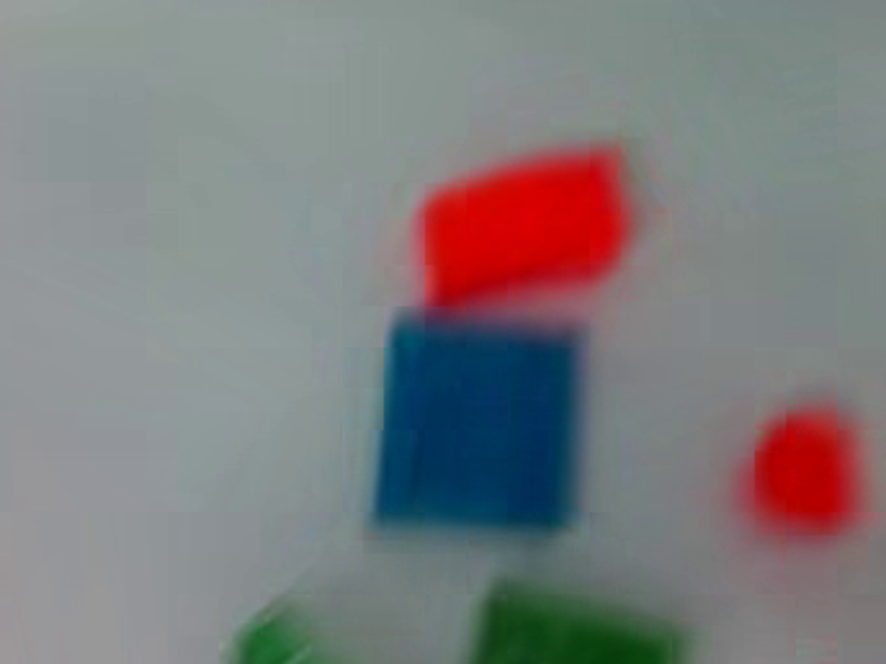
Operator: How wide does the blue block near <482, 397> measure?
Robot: 32 mm
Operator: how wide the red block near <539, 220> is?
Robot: 22 mm
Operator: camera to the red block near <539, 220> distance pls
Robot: 275 mm
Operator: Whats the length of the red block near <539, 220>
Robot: 38 mm
